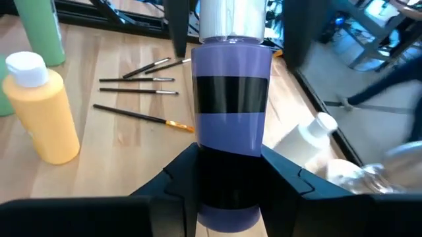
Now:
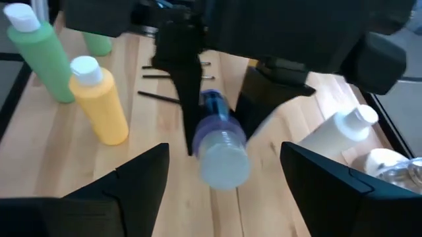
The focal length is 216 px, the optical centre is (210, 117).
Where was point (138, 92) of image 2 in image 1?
[93, 105]
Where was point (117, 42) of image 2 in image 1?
[72, 55]
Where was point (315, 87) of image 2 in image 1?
[276, 104]
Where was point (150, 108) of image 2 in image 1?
[107, 122]
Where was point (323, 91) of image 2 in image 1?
[283, 109]
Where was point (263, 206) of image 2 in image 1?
hidden
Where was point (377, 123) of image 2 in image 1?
[332, 138]
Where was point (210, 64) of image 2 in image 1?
[173, 79]
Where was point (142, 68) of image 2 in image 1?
[99, 80]
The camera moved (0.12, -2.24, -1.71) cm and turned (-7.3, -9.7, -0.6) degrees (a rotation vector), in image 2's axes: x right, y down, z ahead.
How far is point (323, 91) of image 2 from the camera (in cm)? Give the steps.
Same point in image 1: (283, 109)
Lens distortion: small
Corrected for the turn = (283, 109) rotated by (7.3, 9.7, 0.6) degrees = (328, 80)
Disparity in y = 80 − 91 = -11 px
Pixels from centre = 80 − 117 = -37 px
Depth = (focal length × move down − pixels from centre × move ahead) / disparity = (216 × (-2.24) − (-37) × (-1.71)) / (-11) = (-483.84 − 63.27) / (-11) = -547.11 / (-11) = 49.7 cm
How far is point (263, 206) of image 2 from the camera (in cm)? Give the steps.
Same point in image 1: hidden, so can't triangulate
Depth by eye ≈ 34.3 cm
